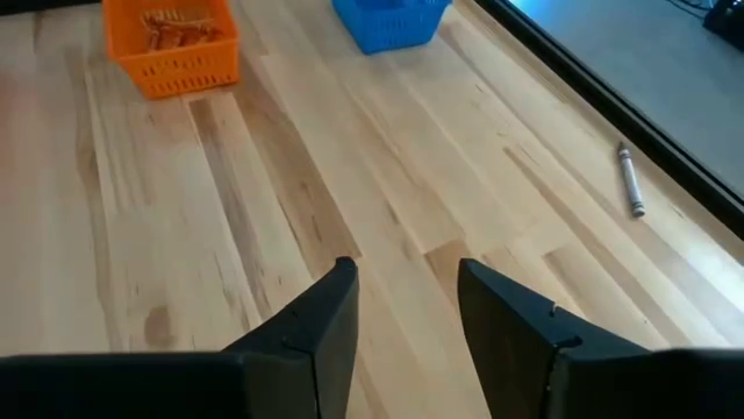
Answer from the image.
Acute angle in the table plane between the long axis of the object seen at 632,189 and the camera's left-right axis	82 degrees
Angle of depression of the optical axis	57 degrees
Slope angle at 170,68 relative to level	83 degrees
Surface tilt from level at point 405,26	83 degrees
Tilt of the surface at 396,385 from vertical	90 degrees
